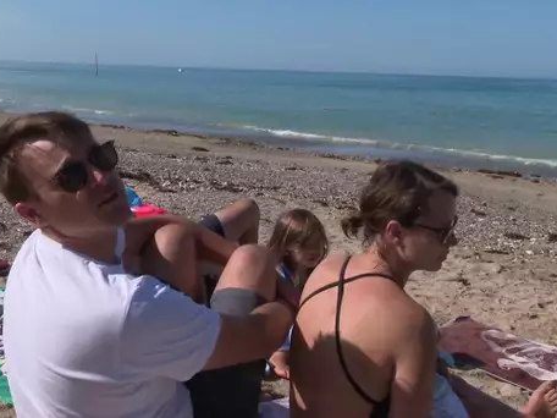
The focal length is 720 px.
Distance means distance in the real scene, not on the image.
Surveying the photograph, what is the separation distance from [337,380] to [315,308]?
0.22 m

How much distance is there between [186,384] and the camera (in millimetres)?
2247

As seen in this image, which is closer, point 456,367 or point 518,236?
point 456,367

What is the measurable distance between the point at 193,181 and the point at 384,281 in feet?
27.4

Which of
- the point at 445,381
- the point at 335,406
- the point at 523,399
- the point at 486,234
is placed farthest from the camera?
the point at 486,234

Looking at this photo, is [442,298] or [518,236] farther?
[518,236]

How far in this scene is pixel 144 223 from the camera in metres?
2.80

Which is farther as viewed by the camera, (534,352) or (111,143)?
(534,352)

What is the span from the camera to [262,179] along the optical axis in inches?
456

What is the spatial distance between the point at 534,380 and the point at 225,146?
1572 cm

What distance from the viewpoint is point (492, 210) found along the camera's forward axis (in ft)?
33.2

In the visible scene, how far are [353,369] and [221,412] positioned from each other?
480 millimetres

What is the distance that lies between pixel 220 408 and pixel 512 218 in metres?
8.04

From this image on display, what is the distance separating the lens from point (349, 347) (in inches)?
80.7

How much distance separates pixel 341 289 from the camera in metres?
2.12

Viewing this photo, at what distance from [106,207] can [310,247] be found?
2108 millimetres

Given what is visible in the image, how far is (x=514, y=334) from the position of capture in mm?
4806

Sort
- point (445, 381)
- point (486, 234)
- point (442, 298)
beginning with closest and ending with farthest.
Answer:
1. point (445, 381)
2. point (442, 298)
3. point (486, 234)

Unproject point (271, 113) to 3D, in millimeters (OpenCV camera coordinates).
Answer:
(-324, -4650, 35016)

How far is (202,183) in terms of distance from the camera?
10.1m

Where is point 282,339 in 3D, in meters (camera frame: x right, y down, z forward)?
(0.01, 0.36, 2.00)

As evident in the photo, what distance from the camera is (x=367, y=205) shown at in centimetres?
227

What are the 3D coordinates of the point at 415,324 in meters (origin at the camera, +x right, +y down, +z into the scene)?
(0.37, 0.31, 1.95)
